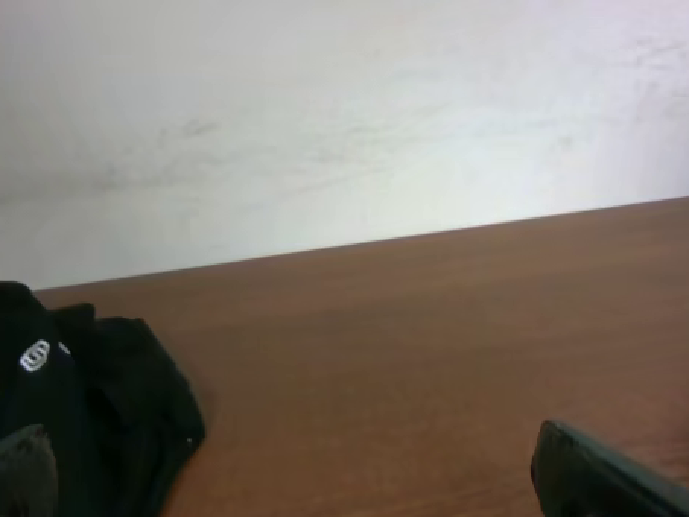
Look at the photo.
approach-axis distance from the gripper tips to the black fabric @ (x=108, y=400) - 21 cm
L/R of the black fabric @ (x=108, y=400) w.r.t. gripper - left
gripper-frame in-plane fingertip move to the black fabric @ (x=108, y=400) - 13 cm to the left, then 16 cm down
